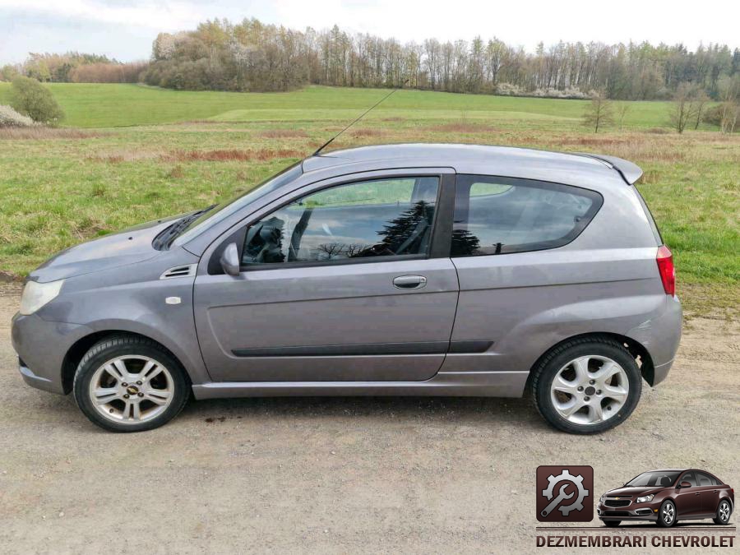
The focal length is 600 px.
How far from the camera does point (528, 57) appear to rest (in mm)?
66375

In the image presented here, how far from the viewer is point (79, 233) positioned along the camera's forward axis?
9594 millimetres

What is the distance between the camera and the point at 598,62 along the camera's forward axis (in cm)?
7206

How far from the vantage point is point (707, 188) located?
50.2 ft

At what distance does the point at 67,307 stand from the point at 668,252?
3749 millimetres

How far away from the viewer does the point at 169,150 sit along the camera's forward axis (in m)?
24.0

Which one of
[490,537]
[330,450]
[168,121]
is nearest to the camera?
[490,537]

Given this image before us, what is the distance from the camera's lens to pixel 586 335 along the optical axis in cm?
378

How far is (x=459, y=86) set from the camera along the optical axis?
52906mm

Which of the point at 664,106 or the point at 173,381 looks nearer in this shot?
the point at 173,381

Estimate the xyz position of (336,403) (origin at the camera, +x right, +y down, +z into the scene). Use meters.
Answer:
(-0.23, 0.89, 4.23)

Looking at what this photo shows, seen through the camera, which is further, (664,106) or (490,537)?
(664,106)

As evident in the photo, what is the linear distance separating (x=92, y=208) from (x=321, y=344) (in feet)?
30.4

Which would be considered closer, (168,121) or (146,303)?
(146,303)

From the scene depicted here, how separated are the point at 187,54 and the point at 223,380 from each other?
3204 inches

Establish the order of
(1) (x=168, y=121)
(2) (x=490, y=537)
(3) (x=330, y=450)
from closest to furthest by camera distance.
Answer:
(2) (x=490, y=537) < (3) (x=330, y=450) < (1) (x=168, y=121)

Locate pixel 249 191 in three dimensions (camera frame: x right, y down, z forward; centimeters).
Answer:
(-85, -61, 427)

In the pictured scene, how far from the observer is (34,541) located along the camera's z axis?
2.85 metres

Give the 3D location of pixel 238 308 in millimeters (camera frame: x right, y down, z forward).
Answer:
(-800, 191, 3668)

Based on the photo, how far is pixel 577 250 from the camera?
3.68 metres

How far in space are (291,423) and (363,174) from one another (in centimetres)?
169

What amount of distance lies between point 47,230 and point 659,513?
929cm

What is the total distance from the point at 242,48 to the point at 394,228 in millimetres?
77036
